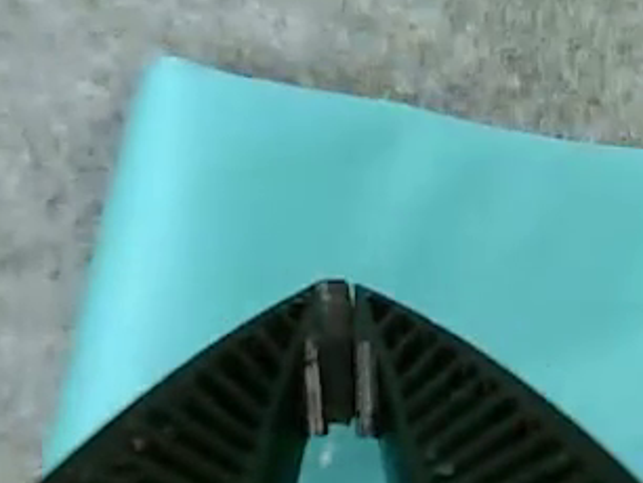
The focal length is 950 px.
Along the camera's viewing axis, pixel 339,328 is 4.9in out.
Along the camera's viewing axis, pixel 522,53 is 7.1in out.
Along the camera's viewing axis, pixel 198,211 is 6.2in out.
Along the camera's viewing axis, pixel 305,131 is 6.4in out.
Along the camera's viewing axis, pixel 490,290 is 6.8in out.
